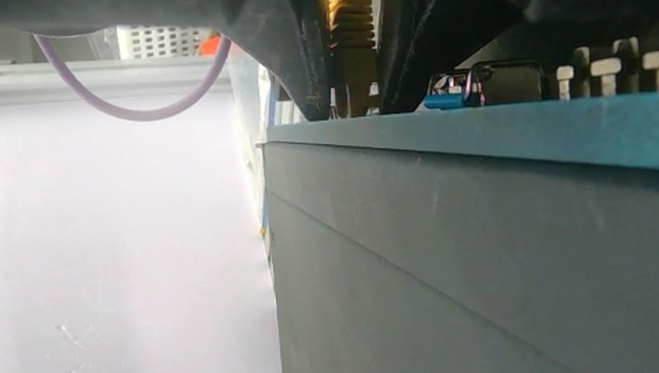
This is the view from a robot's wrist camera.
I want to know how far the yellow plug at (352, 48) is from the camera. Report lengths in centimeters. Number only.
12.1
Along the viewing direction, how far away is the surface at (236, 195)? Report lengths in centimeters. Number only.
58.7
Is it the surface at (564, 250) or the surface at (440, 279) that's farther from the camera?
surface at (440, 279)
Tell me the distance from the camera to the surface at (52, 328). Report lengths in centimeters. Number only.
47.3
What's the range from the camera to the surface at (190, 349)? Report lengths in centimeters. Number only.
47.4
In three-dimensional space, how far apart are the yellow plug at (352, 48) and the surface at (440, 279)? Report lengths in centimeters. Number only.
6.4
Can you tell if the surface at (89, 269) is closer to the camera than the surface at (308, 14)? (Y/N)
N
